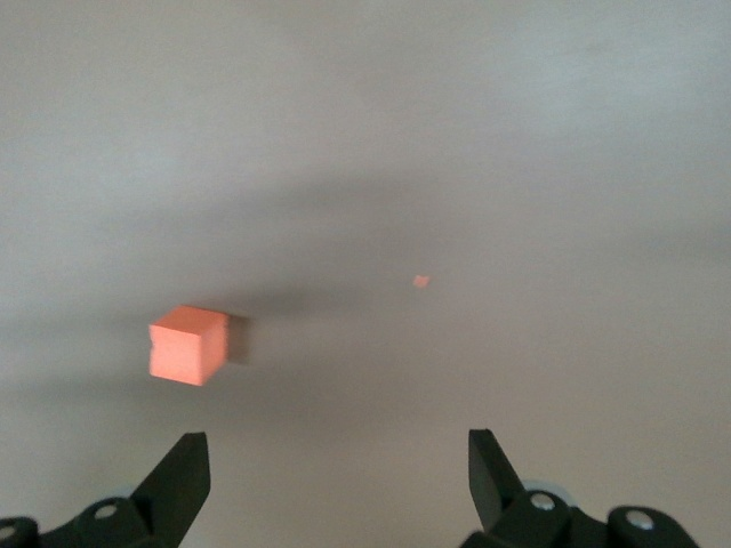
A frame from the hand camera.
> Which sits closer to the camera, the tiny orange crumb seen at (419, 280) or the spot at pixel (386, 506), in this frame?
the tiny orange crumb seen at (419, 280)
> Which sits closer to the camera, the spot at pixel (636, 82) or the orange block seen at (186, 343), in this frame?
the spot at pixel (636, 82)
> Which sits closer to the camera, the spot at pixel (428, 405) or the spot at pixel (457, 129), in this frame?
the spot at pixel (457, 129)
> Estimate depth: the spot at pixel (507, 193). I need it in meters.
0.430 m
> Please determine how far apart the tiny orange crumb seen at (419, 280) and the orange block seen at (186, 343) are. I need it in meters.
0.255 m
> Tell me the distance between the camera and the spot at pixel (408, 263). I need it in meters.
0.470 m
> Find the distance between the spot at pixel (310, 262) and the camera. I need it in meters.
0.489 m
